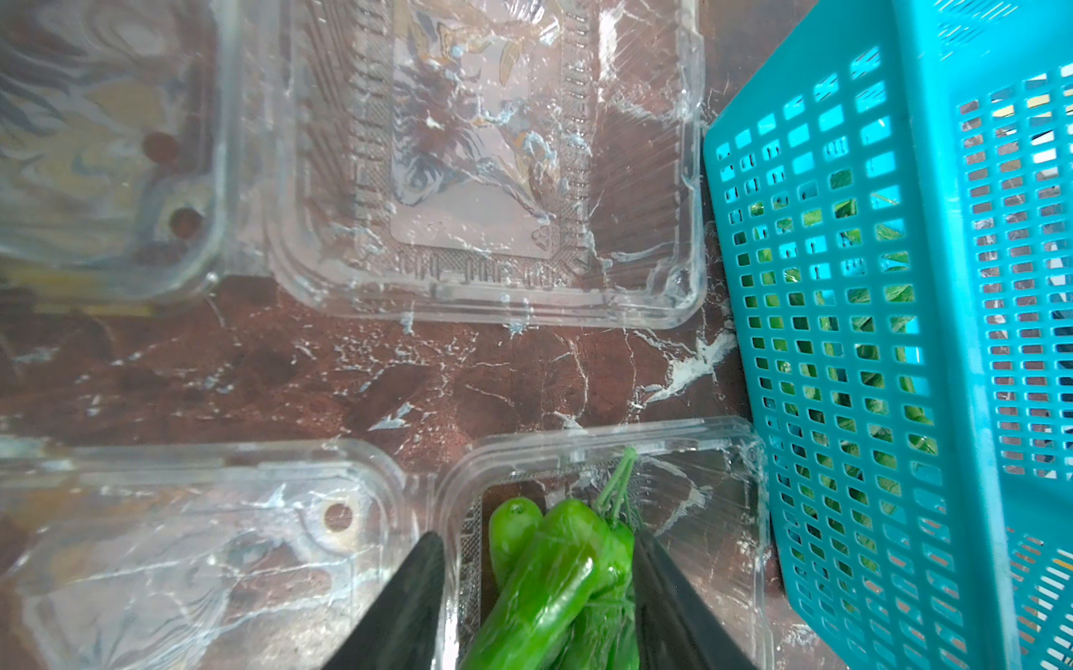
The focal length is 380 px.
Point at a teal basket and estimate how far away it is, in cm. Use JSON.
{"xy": [888, 154], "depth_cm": 12.7}
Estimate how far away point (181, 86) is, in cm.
12.1
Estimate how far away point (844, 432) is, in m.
0.166
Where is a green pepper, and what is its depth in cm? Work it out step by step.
Location: (516, 520)
Edges: (488, 529), (523, 550)
Size in the image = √((523 − 488)² + (550 − 529)²) = 41 px
Physical size ≈ 1.6 cm
Depth = focal length × physical size / size in the image = 380 × 1.6 / 41 = 14.8 cm
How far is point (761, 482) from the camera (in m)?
0.227
